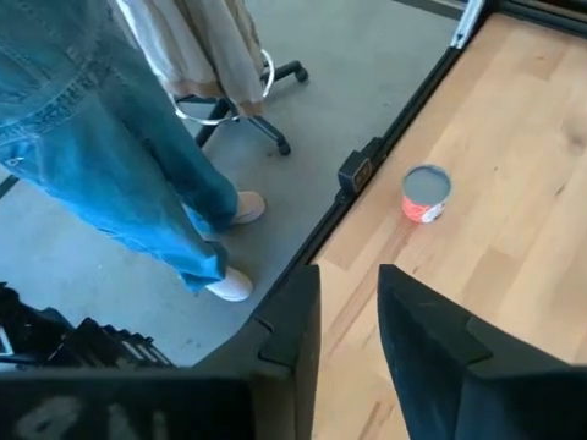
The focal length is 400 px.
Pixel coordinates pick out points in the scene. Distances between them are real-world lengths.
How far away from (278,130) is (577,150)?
126.6 centimetres

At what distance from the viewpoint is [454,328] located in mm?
68

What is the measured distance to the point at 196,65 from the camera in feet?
3.68

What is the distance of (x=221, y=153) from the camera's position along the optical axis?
1698mm

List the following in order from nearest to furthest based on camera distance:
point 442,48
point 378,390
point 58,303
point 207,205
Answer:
1. point 378,390
2. point 207,205
3. point 58,303
4. point 442,48

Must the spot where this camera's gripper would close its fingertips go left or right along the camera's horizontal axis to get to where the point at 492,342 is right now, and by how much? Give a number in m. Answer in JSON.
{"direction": "right", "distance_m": 0.018}

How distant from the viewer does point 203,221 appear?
143.1cm

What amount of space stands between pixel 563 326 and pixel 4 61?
77.2cm

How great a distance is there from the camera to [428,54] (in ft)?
5.58

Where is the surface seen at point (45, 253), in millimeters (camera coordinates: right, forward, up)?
(-1018, 1649, -138)

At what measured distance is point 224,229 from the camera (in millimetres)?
1527

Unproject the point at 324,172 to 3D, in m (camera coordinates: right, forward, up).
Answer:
(0.124, 1.556, 0.186)

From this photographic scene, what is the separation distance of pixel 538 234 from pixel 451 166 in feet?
0.49

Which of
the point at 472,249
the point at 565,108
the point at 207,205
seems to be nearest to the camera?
the point at 472,249

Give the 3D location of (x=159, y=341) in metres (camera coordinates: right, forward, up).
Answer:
(-0.469, 1.403, -0.427)

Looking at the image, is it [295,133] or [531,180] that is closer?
[531,180]

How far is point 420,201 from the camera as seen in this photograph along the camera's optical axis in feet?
1.69

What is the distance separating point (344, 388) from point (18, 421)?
0.50 meters

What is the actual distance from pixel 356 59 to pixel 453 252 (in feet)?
4.81

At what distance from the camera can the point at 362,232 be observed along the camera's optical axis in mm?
572

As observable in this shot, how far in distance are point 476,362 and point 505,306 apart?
50.4cm

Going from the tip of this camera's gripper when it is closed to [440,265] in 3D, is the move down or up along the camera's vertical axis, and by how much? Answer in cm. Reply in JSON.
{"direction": "down", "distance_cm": 4.4}

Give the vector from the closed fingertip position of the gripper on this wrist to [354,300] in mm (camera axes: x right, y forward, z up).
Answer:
(68, 425, -90)

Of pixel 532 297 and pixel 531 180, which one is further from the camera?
pixel 531 180

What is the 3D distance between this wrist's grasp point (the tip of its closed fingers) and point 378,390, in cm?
42.9

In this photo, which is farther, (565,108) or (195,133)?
(195,133)

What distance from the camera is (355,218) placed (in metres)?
0.58
